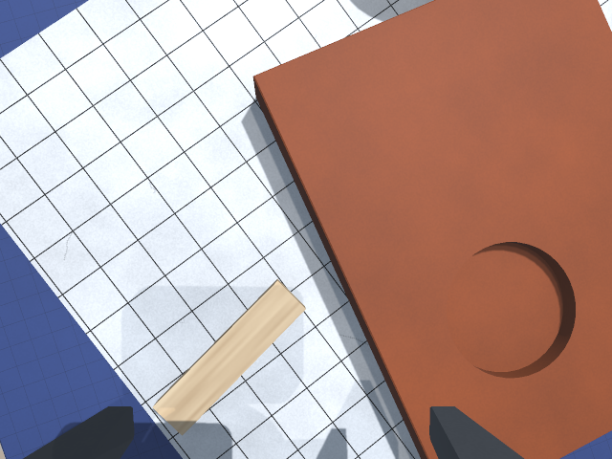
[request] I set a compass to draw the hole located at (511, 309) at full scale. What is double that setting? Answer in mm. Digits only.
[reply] 52
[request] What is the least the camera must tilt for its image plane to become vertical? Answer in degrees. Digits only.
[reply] 85
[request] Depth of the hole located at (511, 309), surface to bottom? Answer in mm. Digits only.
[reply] 7
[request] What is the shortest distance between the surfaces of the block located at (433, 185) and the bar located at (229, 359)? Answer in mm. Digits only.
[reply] 18
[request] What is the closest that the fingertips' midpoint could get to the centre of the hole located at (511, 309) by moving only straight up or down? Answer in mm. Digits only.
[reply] 91
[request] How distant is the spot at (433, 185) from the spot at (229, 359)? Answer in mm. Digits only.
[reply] 103
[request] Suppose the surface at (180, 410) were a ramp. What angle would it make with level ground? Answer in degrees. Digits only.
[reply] 0
